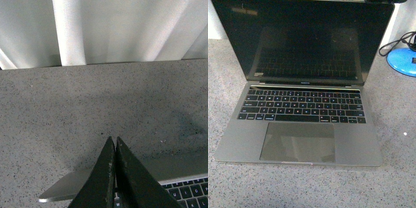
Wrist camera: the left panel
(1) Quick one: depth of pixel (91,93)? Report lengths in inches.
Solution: Its depth is about 14.1 inches.
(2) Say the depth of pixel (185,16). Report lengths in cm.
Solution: 29.9 centimetres.
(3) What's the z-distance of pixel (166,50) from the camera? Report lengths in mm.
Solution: It's roughly 381 millimetres from the lens.
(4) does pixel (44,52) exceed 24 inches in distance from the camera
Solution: No.
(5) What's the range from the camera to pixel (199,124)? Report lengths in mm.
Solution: Roughly 350 millimetres from the viewpoint.
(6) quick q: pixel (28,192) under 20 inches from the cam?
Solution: Yes.
